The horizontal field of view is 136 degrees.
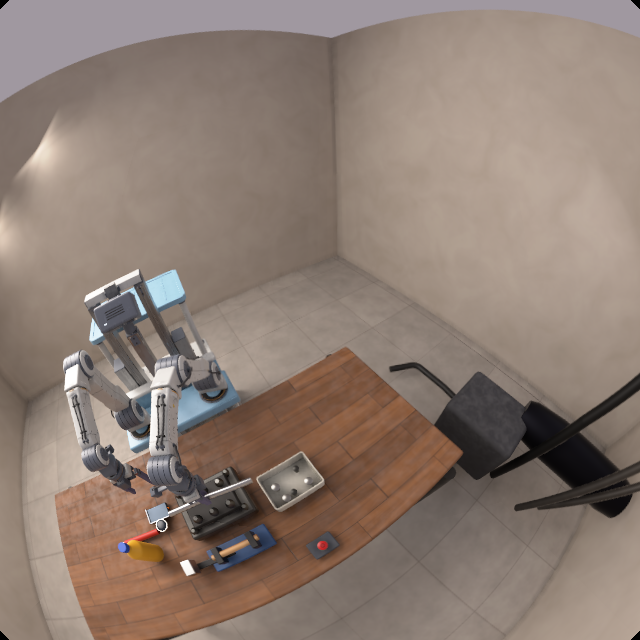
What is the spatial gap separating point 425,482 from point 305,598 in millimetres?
1083

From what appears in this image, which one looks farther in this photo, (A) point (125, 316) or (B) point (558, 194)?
(B) point (558, 194)

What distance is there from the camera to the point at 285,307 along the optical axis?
2794 millimetres

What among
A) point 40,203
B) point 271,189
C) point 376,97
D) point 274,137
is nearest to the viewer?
point 40,203

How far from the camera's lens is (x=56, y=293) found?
5.400 ft

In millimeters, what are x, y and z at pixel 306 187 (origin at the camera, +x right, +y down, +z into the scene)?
(-151, -1487, 2765)

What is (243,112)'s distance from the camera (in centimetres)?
189.6

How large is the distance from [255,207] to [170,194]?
0.895 m

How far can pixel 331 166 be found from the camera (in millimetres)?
2780

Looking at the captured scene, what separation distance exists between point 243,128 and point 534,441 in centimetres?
319.0

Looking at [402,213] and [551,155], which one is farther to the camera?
[402,213]

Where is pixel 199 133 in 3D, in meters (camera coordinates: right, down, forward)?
(-1.059, -1.639, 1.799)

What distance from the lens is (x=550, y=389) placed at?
1.665 metres

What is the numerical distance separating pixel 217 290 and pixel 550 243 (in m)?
3.117

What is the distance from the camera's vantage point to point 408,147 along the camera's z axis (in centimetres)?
194.4

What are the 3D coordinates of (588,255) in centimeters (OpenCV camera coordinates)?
(176.4, -42.4, 109.6)

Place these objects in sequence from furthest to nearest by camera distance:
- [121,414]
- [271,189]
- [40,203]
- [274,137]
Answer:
1. [271,189]
2. [274,137]
3. [40,203]
4. [121,414]

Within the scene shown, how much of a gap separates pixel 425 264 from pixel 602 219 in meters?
1.693

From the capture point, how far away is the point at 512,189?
139.9 cm

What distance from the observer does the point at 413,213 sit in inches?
89.69

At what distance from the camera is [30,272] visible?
1.372m

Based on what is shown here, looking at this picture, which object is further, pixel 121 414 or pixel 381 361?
pixel 381 361

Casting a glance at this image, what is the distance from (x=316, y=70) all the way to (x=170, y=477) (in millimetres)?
3305
